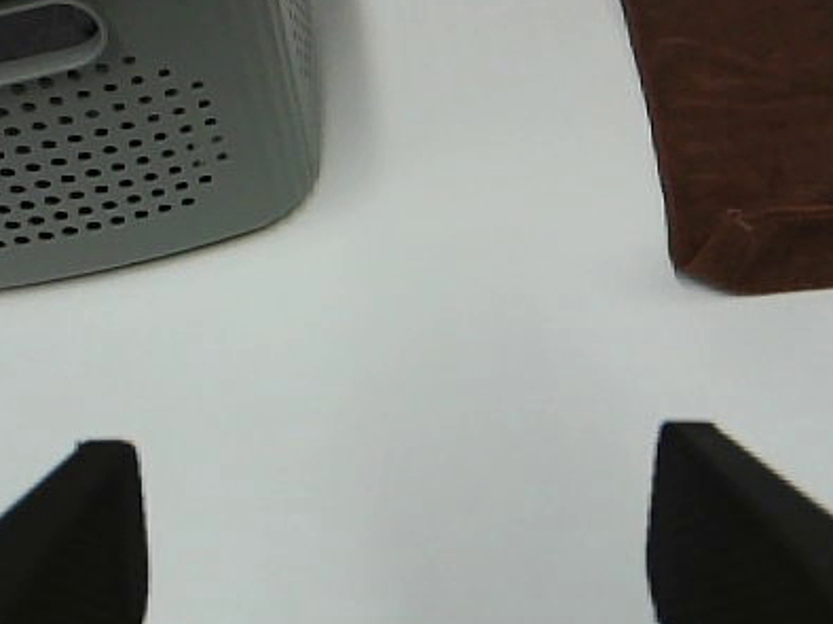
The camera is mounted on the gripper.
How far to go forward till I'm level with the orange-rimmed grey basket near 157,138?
0.308 metres
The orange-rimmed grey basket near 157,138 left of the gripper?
Yep
